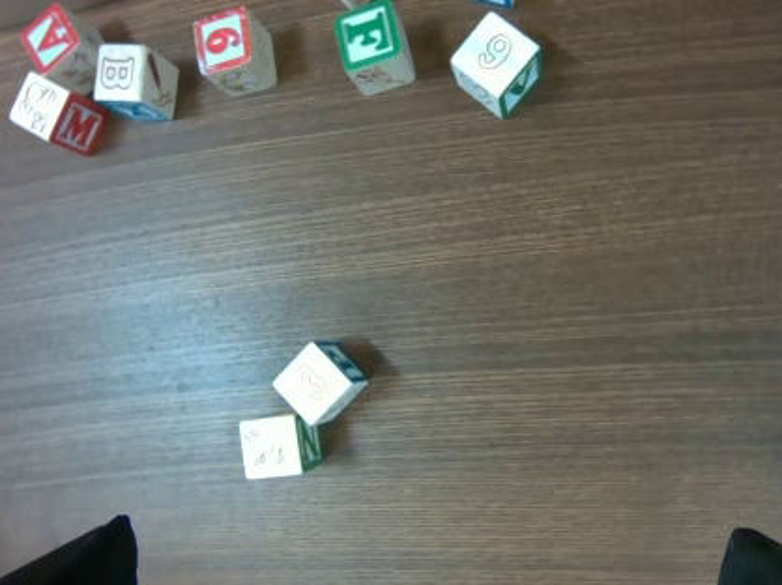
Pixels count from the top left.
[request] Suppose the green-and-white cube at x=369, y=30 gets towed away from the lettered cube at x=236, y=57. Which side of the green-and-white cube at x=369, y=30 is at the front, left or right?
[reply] Right
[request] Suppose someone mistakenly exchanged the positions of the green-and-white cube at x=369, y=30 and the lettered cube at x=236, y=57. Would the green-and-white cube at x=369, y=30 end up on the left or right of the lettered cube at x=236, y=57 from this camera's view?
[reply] Left
